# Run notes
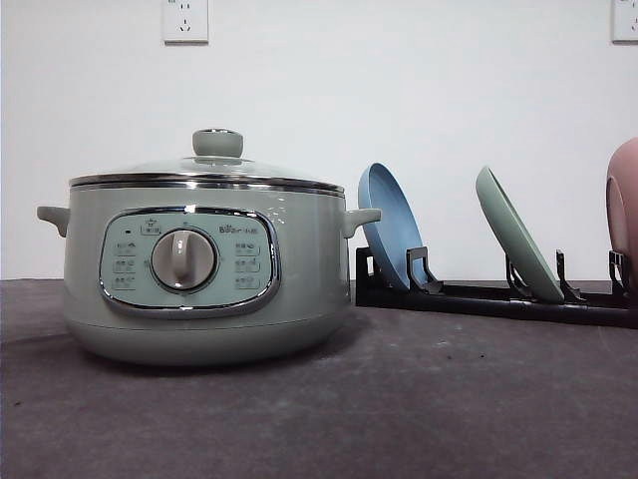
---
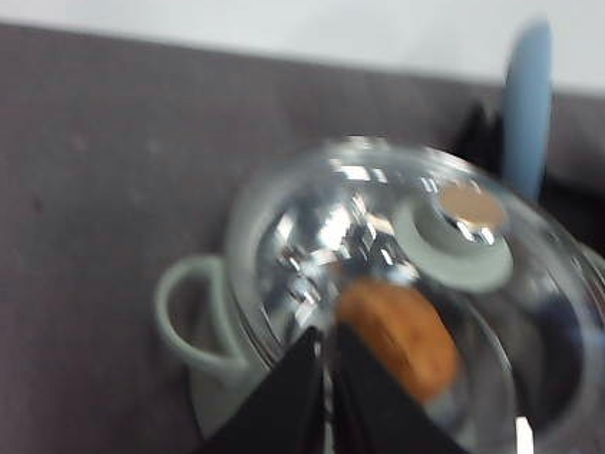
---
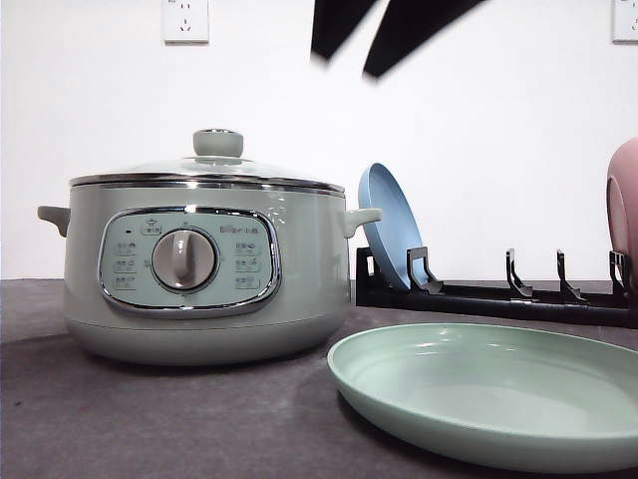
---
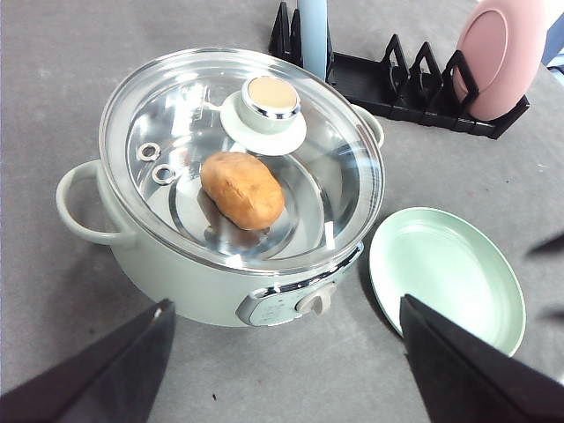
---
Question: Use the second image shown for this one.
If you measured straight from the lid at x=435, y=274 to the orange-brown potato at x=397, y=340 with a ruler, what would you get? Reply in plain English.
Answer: A string stretched from the lid at x=435, y=274 to the orange-brown potato at x=397, y=340 would measure 7.1 centimetres.

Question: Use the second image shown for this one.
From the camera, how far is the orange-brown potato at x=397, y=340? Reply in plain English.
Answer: The orange-brown potato at x=397, y=340 is at a depth of 39.9 centimetres.

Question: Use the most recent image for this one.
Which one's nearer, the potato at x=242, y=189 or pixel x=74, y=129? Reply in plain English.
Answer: Of pixel x=74, y=129 and the potato at x=242, y=189, the one nearer the lens is the potato at x=242, y=189.

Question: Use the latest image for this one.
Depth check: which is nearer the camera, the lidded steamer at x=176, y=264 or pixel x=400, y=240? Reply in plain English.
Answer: The nearer to the camera, of the lidded steamer at x=176, y=264 and pixel x=400, y=240, is the lidded steamer at x=176, y=264.

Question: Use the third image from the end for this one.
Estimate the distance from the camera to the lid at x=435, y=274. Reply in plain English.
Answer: From the lens, the lid at x=435, y=274 is about 34.4 centimetres away.

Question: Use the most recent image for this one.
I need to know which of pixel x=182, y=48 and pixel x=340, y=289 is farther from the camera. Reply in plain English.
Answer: Between pixel x=340, y=289 and pixel x=182, y=48, the one that lies farther from the camera is pixel x=182, y=48.

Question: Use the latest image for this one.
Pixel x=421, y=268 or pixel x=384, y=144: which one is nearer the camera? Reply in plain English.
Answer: Between pixel x=421, y=268 and pixel x=384, y=144, the one closer to the camera is pixel x=421, y=268.

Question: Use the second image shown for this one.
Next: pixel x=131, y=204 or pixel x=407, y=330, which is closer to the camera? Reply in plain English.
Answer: In the comparison between pixel x=131, y=204 and pixel x=407, y=330, the closer to the camera is pixel x=407, y=330.

